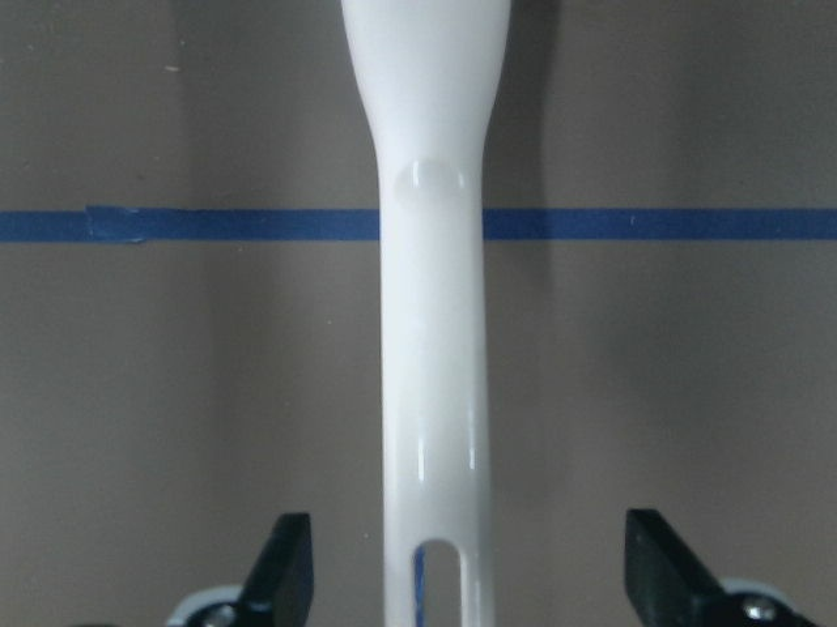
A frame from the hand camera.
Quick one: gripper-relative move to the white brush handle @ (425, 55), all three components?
Estimate: 1.1 cm to the left, 12.0 cm up and 1.1 cm back.
